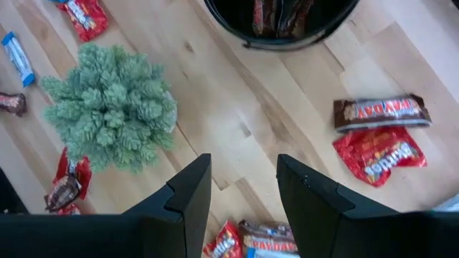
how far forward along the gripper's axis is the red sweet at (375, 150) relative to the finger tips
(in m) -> 0.157 m
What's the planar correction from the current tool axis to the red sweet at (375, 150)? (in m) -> right 0.167 m / down 0.069 m
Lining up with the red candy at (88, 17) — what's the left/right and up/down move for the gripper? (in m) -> left 0.225 m / up 0.089 m
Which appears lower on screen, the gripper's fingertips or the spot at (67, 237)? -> the spot at (67, 237)
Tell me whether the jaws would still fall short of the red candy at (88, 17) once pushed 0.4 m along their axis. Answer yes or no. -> no
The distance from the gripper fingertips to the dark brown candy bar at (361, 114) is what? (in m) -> 0.221 m
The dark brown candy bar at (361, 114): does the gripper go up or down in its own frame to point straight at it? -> down
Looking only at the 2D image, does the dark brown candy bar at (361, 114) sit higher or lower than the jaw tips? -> higher
